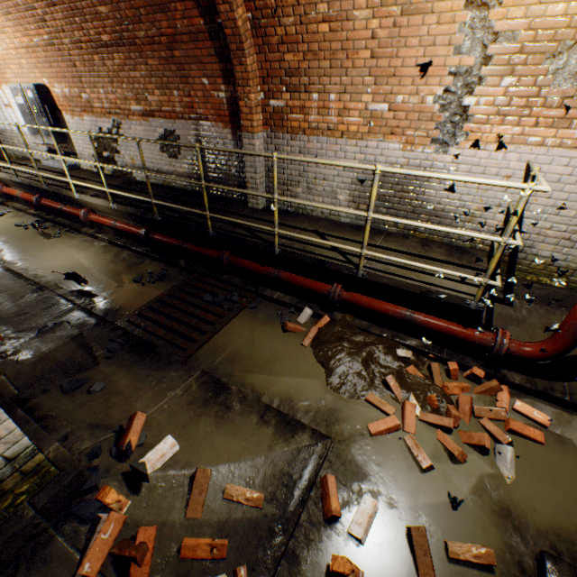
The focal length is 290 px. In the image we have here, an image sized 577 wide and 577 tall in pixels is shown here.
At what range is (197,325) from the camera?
4.20 meters

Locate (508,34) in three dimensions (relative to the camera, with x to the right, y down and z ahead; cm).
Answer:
(223, -258, 293)

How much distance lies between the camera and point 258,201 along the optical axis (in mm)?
5395

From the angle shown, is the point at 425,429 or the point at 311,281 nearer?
the point at 425,429

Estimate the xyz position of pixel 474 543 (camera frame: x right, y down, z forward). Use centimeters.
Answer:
(144, 198, 224)

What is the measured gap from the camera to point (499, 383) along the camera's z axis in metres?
3.45

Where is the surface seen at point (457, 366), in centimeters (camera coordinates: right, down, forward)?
(212, 98, 361)

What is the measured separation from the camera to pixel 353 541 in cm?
224

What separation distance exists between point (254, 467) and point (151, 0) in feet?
20.8

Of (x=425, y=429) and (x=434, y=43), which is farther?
(x=434, y=43)

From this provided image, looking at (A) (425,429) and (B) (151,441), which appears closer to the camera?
(B) (151,441)

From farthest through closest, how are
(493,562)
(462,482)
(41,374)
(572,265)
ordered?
(572,265) → (41,374) → (462,482) → (493,562)

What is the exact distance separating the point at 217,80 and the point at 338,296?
4.07 metres

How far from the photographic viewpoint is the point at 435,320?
11.8 feet

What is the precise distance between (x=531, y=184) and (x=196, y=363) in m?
3.91

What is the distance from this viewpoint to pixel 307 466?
256cm

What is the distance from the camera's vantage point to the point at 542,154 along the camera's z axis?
334cm

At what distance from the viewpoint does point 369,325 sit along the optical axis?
411 cm

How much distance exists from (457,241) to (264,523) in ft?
13.8

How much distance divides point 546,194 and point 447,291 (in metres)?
1.77

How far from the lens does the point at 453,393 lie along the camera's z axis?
10.9ft

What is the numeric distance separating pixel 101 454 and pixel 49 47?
820 centimetres

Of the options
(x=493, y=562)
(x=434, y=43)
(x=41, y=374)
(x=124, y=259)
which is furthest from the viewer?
(x=124, y=259)
